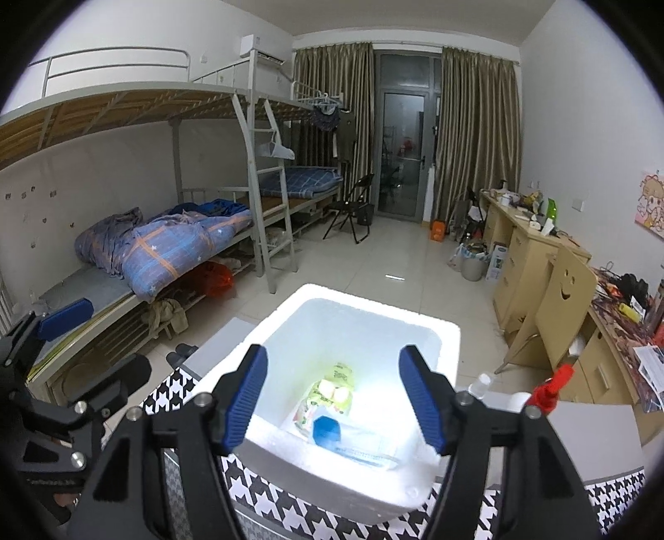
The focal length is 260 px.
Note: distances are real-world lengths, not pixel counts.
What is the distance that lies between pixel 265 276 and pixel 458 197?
2.678 meters

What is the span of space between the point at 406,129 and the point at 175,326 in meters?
3.607

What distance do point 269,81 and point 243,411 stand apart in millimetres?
3908

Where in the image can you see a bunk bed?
(264, 201)

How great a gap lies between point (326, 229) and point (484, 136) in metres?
2.530

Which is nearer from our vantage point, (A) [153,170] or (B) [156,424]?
(B) [156,424]

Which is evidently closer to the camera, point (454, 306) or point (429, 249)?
point (454, 306)

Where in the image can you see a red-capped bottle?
[547,386]

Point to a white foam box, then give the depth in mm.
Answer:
[445, 332], 221 mm

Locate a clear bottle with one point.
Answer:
[480, 381]

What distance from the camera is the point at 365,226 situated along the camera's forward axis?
3.310 m

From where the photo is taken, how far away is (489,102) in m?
2.231

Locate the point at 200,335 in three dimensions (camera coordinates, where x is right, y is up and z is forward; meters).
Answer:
(-0.848, -0.332, 1.456)

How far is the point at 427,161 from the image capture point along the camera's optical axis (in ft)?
10.315

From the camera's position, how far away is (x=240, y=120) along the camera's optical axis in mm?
1320

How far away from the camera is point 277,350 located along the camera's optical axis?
0.753 ft

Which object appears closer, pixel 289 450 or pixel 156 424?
pixel 156 424

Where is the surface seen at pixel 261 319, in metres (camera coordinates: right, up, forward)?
(-0.472, -0.240, 1.644)

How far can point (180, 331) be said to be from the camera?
1.422 meters

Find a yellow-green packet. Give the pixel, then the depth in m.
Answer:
(337, 384), 0.302 m

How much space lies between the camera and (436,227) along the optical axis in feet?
9.742

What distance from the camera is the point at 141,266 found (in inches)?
36.78

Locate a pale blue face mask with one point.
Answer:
[364,455]
